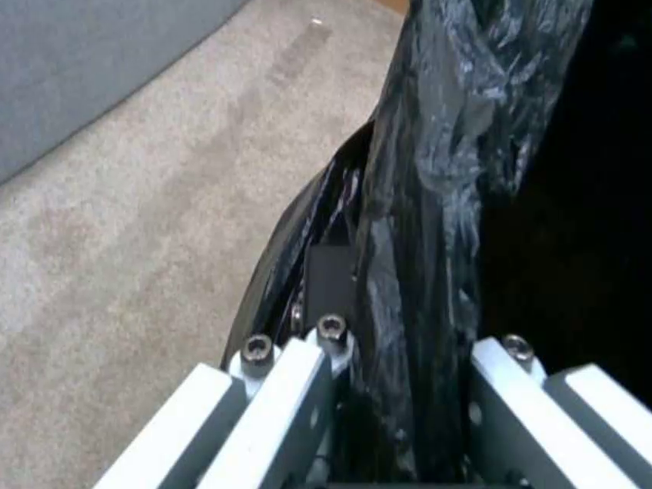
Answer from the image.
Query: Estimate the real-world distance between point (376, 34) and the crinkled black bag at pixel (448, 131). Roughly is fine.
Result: 803 mm.
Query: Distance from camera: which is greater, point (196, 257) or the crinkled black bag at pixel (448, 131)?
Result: Point (196, 257).
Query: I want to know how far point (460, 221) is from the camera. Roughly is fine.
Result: 84 mm.
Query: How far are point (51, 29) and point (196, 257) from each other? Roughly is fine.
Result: 250 mm.
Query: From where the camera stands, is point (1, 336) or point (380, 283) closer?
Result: Point (380, 283).
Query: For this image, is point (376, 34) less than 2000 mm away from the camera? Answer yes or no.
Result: Yes.
